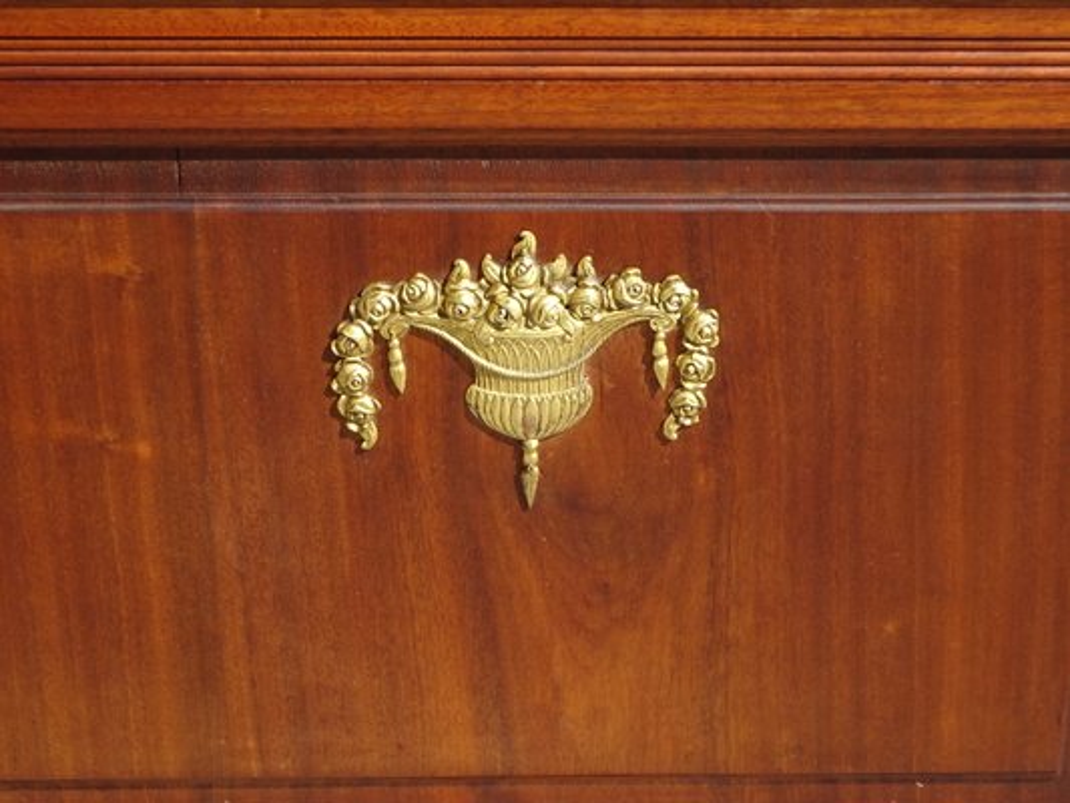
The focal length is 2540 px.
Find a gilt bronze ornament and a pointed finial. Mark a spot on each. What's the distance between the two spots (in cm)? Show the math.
Gilt bronze ornament: pixel (524, 344), depth ~ 110.6 cm
Pointed finial: pixel (530, 472), depth ~ 113.1 cm
Gap in the image plane ~ 5.7 cm
Depth gap = 113.1 - 110.6 = 2.5 cm
Distance = sqrt(gap in the image plane**2 + depth gap**2) = sqrt(5.7**2 + 2.5**2) = 6.2 cm
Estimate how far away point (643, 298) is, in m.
1.10
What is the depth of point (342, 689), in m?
1.18
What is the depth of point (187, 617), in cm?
116.3
